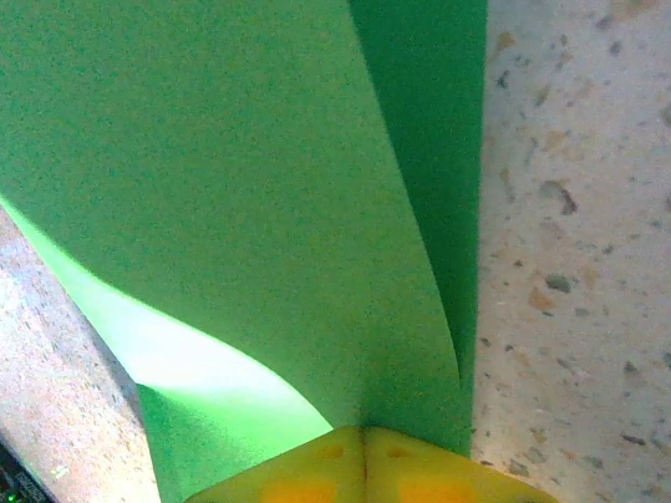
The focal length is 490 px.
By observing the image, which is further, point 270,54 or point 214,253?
point 214,253

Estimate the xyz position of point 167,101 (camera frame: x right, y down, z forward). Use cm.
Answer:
(-2.7, -2.4, 8.2)

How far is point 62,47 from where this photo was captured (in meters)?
0.091

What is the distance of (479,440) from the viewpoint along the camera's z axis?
7.3 centimetres

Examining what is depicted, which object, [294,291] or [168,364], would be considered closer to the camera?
[294,291]

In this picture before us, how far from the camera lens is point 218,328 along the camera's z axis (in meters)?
0.106

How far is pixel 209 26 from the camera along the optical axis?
69mm

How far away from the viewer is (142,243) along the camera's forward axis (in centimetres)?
10.7

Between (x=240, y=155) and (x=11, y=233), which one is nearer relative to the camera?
(x=240, y=155)

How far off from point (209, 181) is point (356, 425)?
0.051 metres

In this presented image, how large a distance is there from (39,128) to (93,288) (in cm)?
4.5

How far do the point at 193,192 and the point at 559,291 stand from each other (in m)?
0.063

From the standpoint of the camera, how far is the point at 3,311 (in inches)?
9.68

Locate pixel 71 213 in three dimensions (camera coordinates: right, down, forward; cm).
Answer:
(-6.3, -0.9, 12.0)

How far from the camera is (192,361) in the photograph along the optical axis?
0.397 feet

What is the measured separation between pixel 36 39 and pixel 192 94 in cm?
4.0

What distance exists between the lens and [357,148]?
0.065 metres

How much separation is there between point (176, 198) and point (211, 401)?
0.057 m

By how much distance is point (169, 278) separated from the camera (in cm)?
10.8

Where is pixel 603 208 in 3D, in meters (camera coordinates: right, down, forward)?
(0.029, -0.005, 0.051)

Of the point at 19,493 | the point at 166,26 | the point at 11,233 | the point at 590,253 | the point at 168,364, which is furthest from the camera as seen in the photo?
the point at 19,493

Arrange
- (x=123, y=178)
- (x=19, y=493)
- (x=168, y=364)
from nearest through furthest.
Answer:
(x=123, y=178) → (x=168, y=364) → (x=19, y=493)
